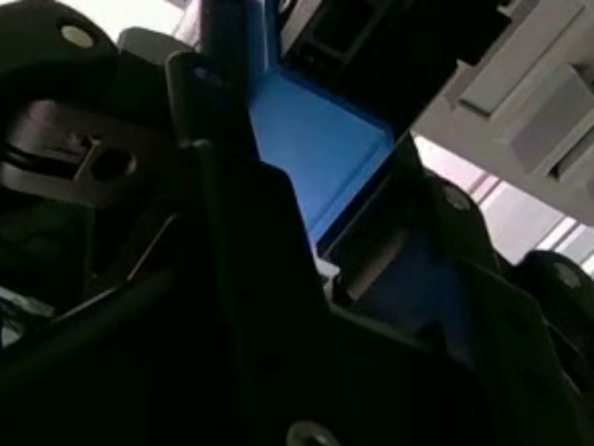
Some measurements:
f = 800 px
- viewer distance to the spot at (166,73) (mm): 114
- proximity winner the spot at (215,162) vs the spot at (528,1): spot at (215,162)
- camera depth of the spot at (229,299) (mm): 75
- viewer distance to the spot at (128,158) (mm): 109
- the spot at (465,265) z distance from camera (mm): 106
- sensor-to-spot at (498,368) distance (mm): 88
